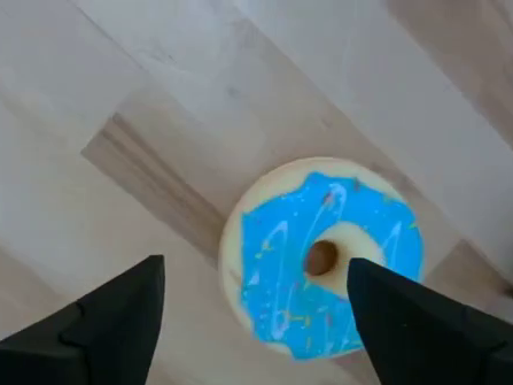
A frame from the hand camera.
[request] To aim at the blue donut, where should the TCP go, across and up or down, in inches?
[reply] 0.8 inches to the right / 1.4 inches down.
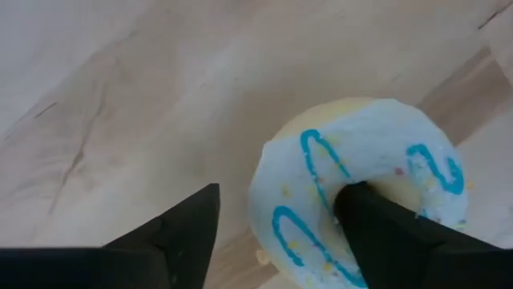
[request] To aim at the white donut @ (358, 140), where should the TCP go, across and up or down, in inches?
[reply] 1.0 inches to the right / 1.0 inches up.
